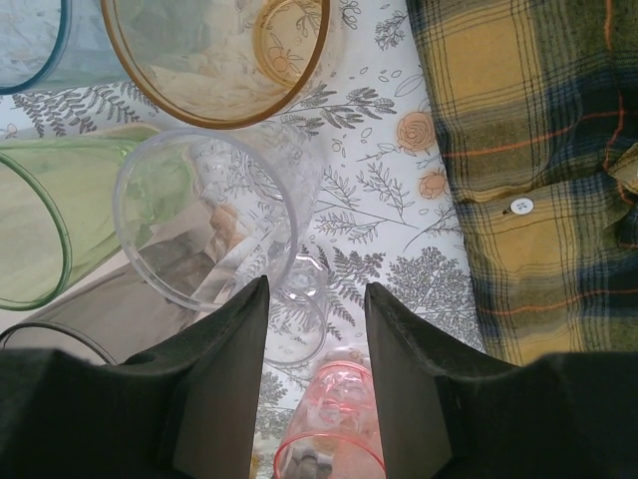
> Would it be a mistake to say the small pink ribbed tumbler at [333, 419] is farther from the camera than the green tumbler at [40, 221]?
no
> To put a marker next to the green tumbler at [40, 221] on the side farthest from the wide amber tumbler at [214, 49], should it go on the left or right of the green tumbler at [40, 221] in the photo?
left
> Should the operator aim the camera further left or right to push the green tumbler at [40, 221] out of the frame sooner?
right
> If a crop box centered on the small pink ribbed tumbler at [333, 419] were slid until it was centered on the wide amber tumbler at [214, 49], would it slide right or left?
left
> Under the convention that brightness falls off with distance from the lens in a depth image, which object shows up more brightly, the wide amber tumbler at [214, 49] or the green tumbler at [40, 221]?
the green tumbler
